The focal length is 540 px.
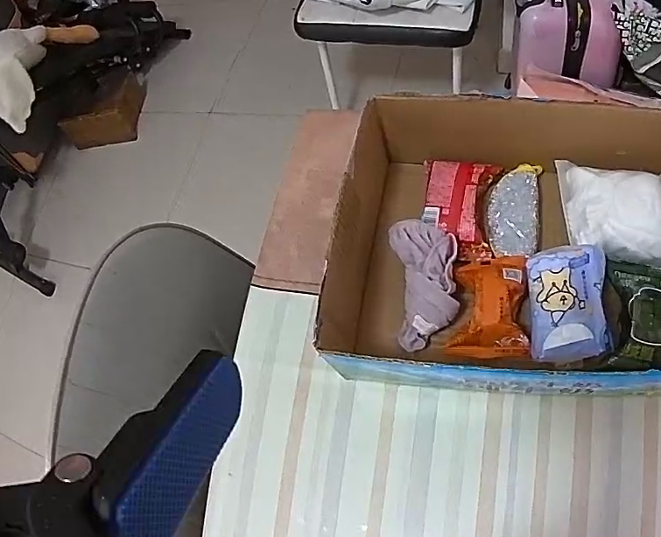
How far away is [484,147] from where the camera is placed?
526mm

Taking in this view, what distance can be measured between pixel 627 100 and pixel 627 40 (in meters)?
0.136

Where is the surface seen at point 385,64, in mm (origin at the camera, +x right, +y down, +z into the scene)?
(162, -654, 1631)

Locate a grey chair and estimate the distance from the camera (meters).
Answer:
[145, 303], 0.511 meters

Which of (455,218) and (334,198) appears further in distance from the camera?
(334,198)

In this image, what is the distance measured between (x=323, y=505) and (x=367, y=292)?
213 millimetres

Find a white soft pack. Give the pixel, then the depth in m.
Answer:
(620, 210), 0.434 m

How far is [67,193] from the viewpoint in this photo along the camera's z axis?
1.737 metres

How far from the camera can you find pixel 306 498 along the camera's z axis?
472 millimetres

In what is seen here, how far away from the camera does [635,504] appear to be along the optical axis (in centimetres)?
39.0

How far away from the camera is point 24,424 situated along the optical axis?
4.629 ft

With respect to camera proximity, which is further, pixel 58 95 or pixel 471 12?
pixel 58 95

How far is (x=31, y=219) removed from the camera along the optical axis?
1739 millimetres

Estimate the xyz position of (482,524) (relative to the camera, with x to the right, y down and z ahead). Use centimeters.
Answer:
(12.1, 23.0, 42.4)

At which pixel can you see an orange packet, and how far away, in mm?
(489, 307), 442 mm

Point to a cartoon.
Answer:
(567,300)

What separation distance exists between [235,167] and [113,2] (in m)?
1.004

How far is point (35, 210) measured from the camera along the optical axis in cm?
175.2

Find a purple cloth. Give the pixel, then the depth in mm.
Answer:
[423, 283], 468 mm

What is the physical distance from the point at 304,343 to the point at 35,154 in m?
1.619

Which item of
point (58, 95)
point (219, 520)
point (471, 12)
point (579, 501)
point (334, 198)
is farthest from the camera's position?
point (58, 95)

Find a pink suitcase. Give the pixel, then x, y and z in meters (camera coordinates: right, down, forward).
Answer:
(560, 13), at (0.458, -0.524, 0.936)

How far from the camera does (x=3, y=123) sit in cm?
144.7
